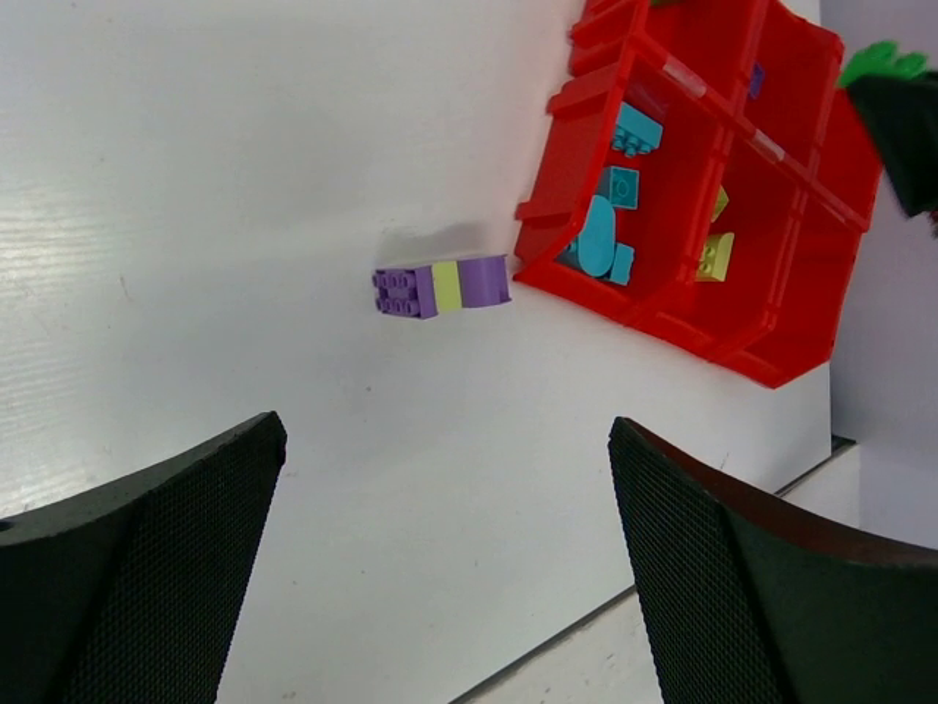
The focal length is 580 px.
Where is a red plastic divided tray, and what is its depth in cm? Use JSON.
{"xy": [793, 157], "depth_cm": 50.9}
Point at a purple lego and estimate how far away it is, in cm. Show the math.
Position in the image: (484, 277)
Opposite edges: (480, 257), (486, 305)
Size in the image = √((486 - 480)² + (305 - 257)²) = 48 px
True size ≈ 3.1 cm
Depth = focal length × true size / size in the image = 580 × 3.1 / 48 = 37.5 cm
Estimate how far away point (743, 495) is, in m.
0.095
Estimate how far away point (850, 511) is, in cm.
77.8
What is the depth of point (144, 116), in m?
0.316
